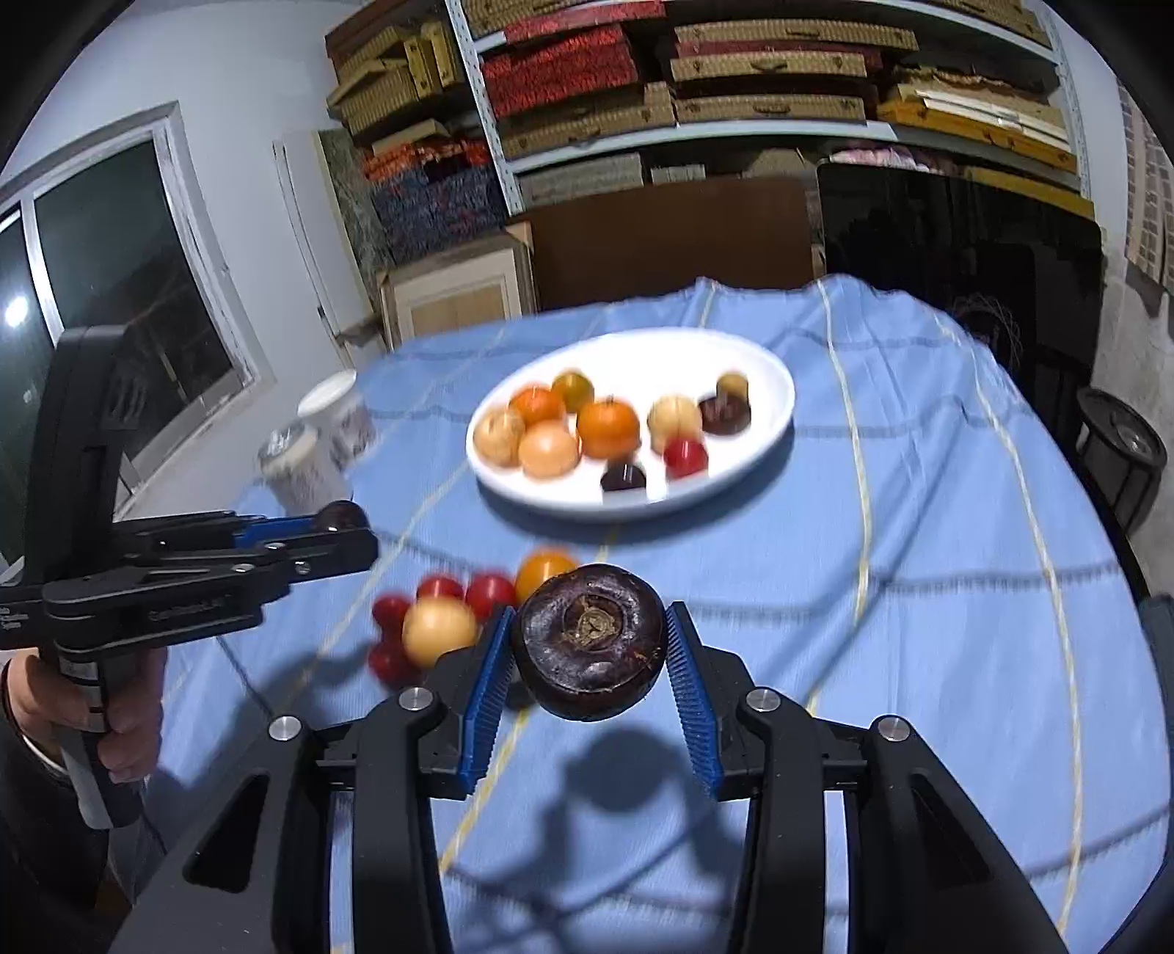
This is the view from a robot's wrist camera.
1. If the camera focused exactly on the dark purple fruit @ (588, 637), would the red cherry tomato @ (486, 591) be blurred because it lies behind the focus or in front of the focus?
Behind the focus.
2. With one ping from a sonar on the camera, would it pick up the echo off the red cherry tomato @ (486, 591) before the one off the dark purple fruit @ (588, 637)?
No.
